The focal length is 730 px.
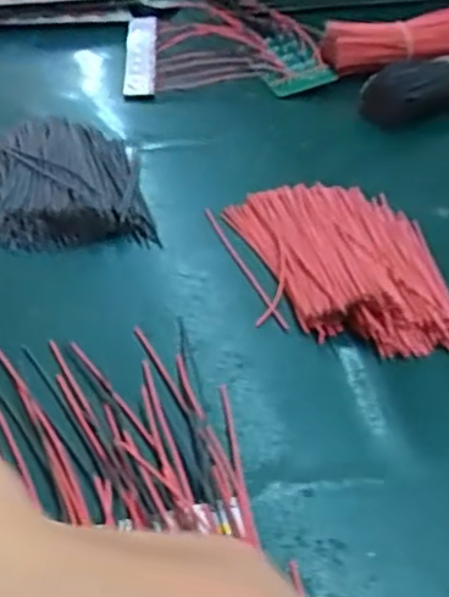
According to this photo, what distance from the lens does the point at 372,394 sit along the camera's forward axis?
1.138 ft

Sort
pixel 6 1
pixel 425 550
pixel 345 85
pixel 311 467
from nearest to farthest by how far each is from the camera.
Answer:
pixel 425 550 → pixel 311 467 → pixel 345 85 → pixel 6 1

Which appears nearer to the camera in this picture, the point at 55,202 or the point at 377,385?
the point at 377,385

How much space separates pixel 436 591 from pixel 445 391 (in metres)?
0.106

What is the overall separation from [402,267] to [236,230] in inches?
3.99

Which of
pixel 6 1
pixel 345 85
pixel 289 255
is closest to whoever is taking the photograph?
pixel 289 255

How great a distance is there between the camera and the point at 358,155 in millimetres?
524

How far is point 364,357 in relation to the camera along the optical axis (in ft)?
1.197

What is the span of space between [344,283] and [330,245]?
0.112ft

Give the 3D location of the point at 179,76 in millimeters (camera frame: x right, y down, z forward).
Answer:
(-38, -176, 616)

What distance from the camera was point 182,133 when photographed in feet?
1.790

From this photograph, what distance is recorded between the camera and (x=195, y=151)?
1.708 ft

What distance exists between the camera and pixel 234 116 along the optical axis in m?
0.574

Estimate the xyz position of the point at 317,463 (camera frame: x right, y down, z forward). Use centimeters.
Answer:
(3.9, 7.1, 31.0)

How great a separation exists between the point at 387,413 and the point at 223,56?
40.2 cm

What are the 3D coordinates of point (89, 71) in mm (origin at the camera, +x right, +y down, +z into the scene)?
(-113, -186, 630)

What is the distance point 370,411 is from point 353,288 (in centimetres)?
6.9

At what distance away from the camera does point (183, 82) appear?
2.016 ft

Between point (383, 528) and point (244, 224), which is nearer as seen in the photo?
point (383, 528)

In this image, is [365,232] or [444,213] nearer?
[365,232]

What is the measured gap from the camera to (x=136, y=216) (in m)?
0.443

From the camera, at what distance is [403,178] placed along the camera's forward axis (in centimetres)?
50.0

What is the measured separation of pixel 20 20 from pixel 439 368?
522 mm
